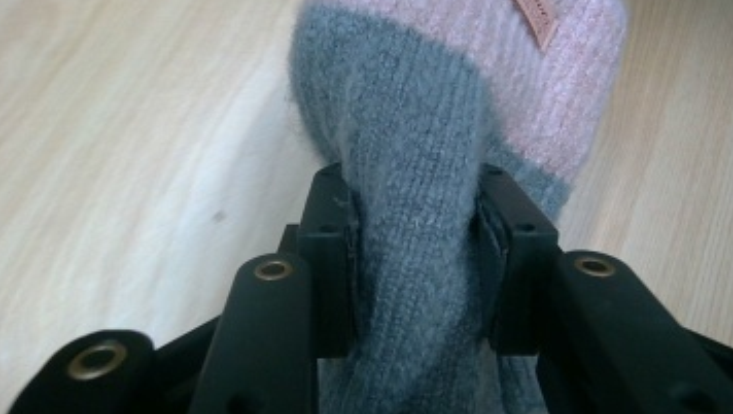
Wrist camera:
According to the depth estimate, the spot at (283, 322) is 6.2 centimeters from the camera.
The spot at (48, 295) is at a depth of 17.1 centimeters.
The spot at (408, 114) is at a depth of 7.9 centimeters.
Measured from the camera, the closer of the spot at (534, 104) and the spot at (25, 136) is the spot at (534, 104).
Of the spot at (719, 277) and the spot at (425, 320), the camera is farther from the spot at (719, 277).
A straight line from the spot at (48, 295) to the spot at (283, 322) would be 15.6 centimeters long.
